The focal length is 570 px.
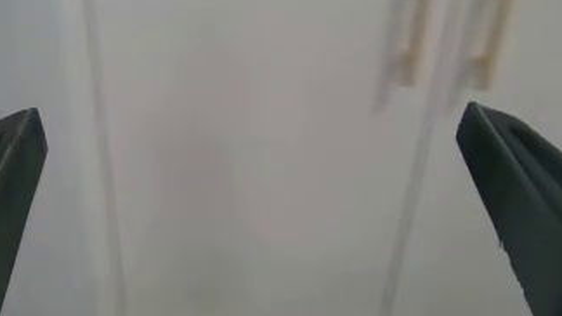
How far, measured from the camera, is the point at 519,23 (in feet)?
2.041

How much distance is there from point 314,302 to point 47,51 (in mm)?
504

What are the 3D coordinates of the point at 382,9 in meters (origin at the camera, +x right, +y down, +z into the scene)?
(0.104, -0.156, 0.606)

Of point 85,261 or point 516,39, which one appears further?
point 85,261

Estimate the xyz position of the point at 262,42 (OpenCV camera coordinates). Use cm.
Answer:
(-2.2, -12.6, 61.8)

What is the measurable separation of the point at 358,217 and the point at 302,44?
249mm

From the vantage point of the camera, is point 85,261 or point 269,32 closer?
point 269,32

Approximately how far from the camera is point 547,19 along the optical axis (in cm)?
62.0

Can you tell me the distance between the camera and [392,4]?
603 millimetres

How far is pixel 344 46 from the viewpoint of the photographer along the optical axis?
62.5 cm

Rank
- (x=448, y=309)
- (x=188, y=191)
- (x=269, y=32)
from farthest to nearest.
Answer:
(x=448, y=309), (x=188, y=191), (x=269, y=32)

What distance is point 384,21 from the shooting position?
24.11 inches

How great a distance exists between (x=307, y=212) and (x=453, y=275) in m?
0.229

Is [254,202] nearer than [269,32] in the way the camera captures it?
No

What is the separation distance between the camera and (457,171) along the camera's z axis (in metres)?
0.715

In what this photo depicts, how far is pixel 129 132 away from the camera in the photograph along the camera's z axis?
669 mm

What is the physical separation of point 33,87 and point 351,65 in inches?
13.50

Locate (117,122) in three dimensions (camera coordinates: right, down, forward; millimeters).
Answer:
(-200, -42, 661)

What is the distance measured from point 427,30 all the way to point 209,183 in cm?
31.3

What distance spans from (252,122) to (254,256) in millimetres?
205

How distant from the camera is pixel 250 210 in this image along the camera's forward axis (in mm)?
733

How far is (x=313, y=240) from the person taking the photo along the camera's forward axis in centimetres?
76.1

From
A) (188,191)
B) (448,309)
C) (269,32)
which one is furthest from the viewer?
(448,309)
